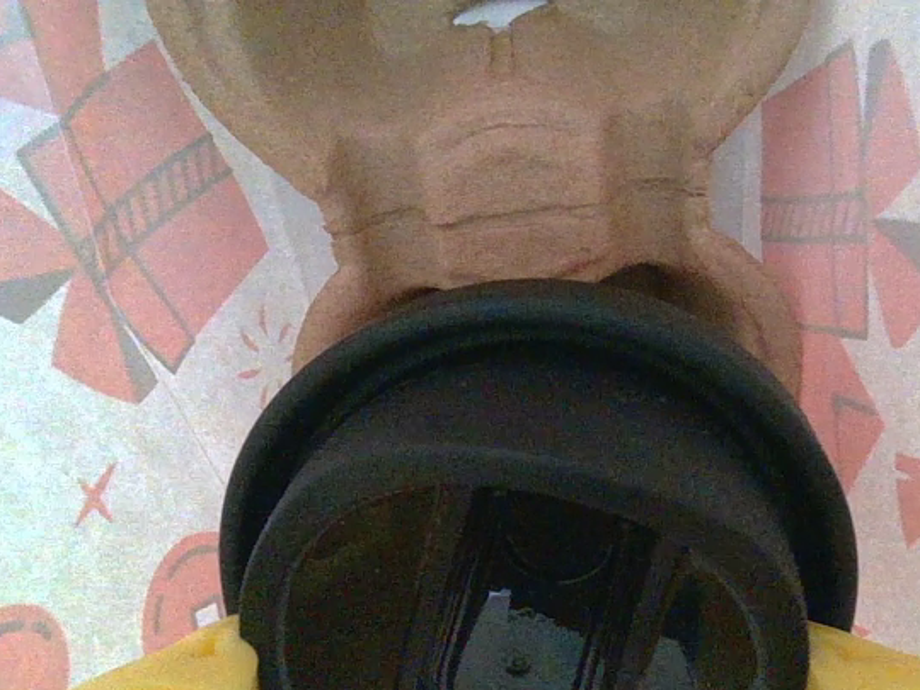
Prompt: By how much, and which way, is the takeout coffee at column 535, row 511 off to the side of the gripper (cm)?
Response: 0.1 centimeters left

